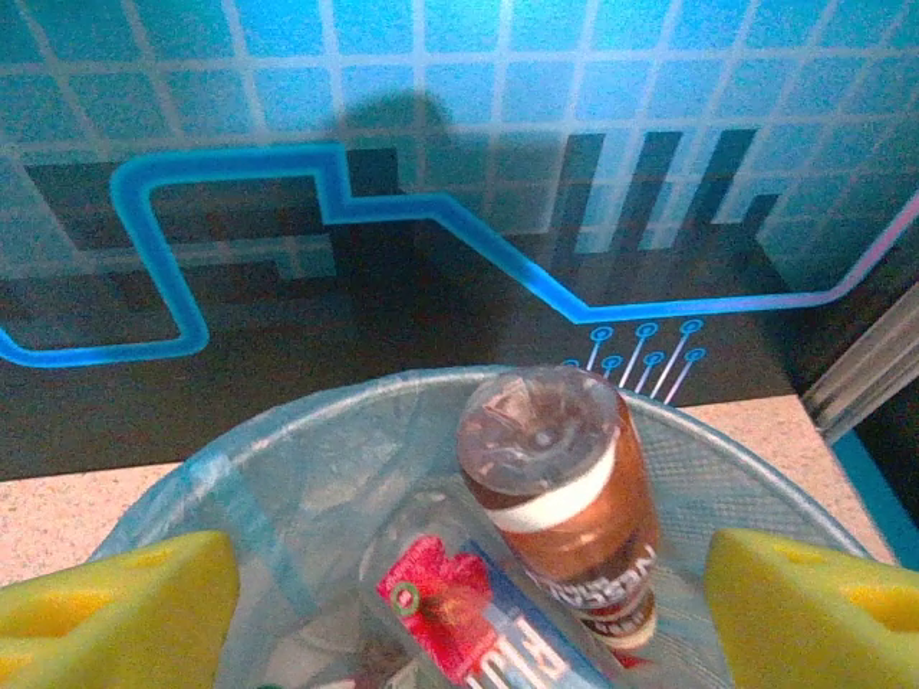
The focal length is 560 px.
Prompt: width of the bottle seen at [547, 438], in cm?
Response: Close to 5.3 cm.

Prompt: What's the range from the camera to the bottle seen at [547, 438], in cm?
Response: Maybe 18.0 cm.

